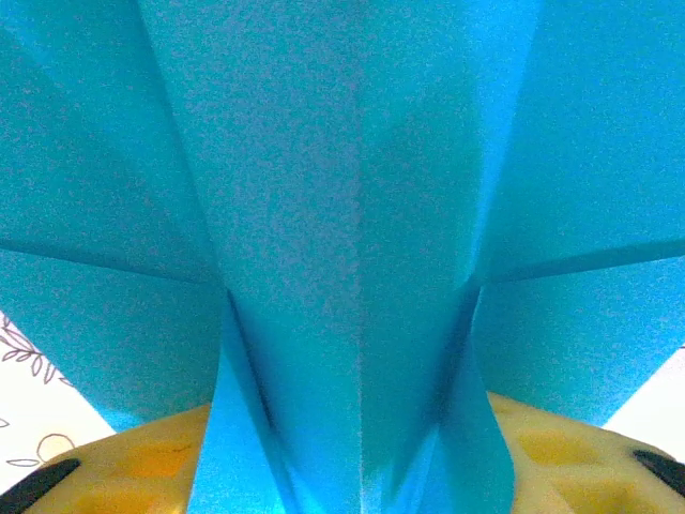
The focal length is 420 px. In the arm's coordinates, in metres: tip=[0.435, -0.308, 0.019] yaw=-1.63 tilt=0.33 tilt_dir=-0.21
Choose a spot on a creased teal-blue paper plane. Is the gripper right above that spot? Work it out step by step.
Creased teal-blue paper plane: at (326, 220)
Going straight down, the gripper lands at: (354, 410)
Gap right in the image ≈ -0.005 m
Gap up in the image ≈ 0.044 m
Image right, in the arm's axes = (cos(yaw), sin(yaw)) = (cos(-1.63), sin(-1.63)) = (-0.059, -0.998)
Image up, in the arm's axes = (-sin(yaw), cos(yaw)) = (0.998, -0.059)
Move = gap right × image right + gap up × image up = -0.005 × (-0.059, -0.998) + 0.044 × (0.998, -0.059) = (0.044, 0.002) m
Goal = tip + move = (0.435, -0.308) + (0.044, 0.002) = (0.479, -0.306) m
Distance to move = √(0.044² + 0.002²) = 0.044 m
Lined up (within 0.02 m)? 0.044 ≥ 0.02, so no
